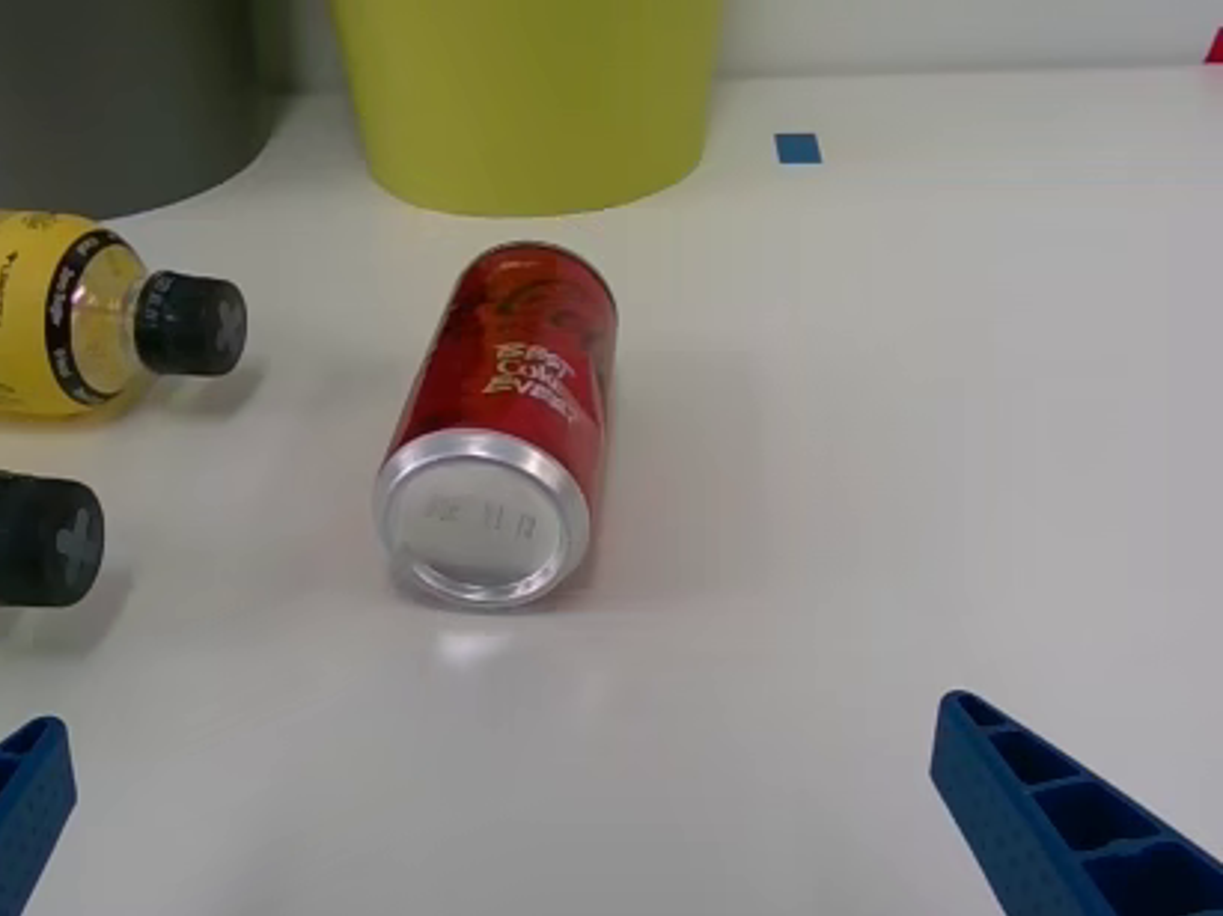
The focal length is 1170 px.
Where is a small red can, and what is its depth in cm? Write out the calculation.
Pixel: (495, 468)
Opposite edges: (405, 406), (604, 441)
Apparent size = √((604 − 405)² + (441 − 406)²) = 202 px
Actual size ≈ 5.0 cm
Distance = focal length × actual size / apparent size = 1170 × 5.0 / 202 = 29.0 cm
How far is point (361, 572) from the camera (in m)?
0.31
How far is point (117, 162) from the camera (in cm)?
50.7
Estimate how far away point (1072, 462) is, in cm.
32.8
